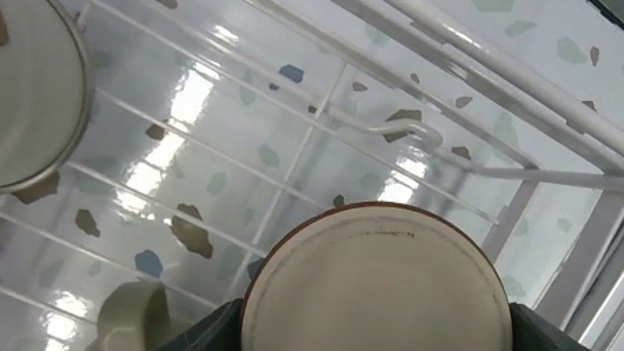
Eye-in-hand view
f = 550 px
the dish rack at (280,79) left/right of gripper:
left
fingertip plane to the dish rack at (280,79):
12.9 cm
